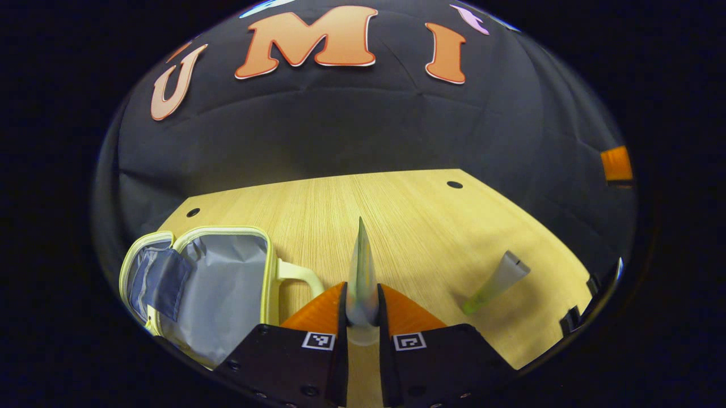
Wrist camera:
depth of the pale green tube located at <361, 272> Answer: approximately 12.0 centimetres
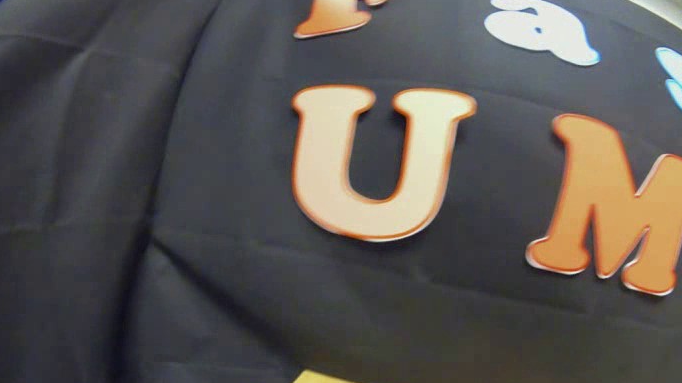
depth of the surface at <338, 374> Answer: approximately 62.0 centimetres
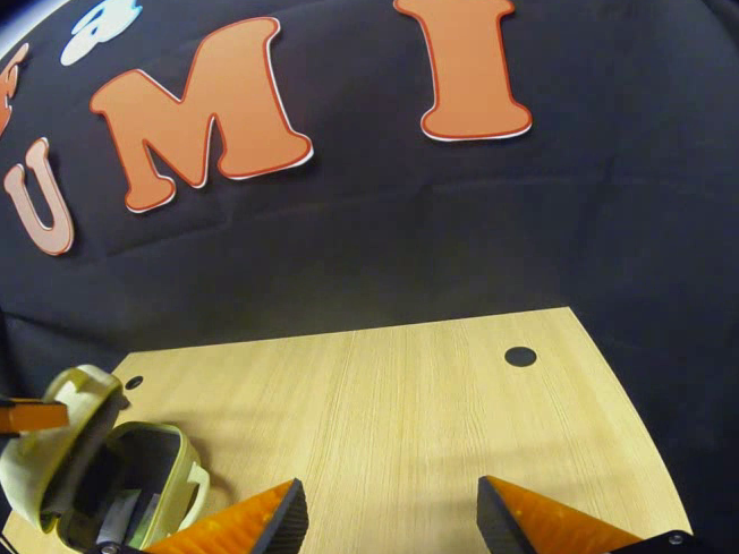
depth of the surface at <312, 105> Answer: approximately 47.5 centimetres
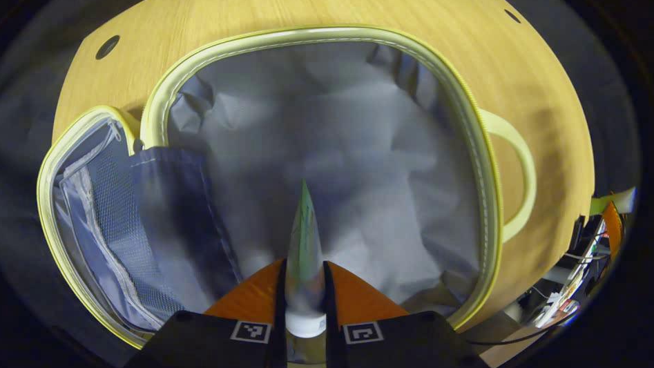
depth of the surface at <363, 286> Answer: approximately 11.0 centimetres
